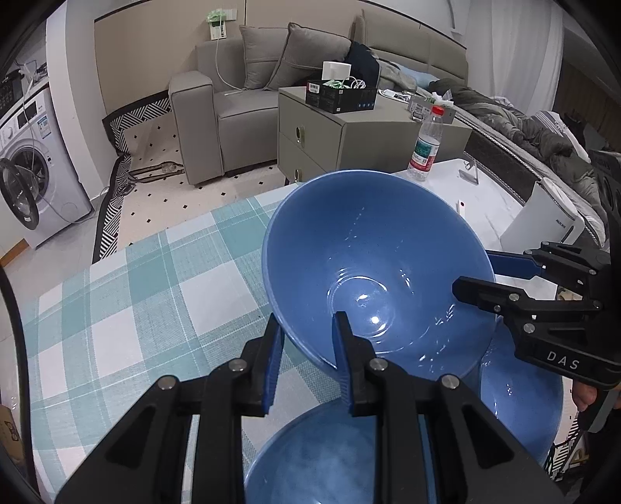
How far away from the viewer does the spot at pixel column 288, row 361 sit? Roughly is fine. The depth is 22 centimetres.
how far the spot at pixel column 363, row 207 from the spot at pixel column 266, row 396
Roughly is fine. I'd say 17 centimetres.
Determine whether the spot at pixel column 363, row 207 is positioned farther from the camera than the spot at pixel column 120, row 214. Nope
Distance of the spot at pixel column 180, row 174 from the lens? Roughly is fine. It's about 116 centimetres away.
